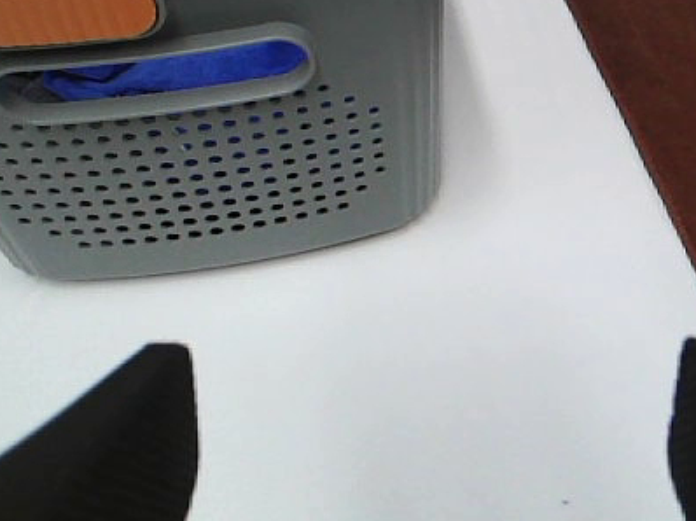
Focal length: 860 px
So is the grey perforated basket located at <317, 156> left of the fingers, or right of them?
Left
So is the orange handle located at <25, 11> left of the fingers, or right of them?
Left
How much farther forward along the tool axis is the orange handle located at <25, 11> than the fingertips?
About 19.4 centimetres
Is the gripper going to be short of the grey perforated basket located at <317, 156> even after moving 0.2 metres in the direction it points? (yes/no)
Yes
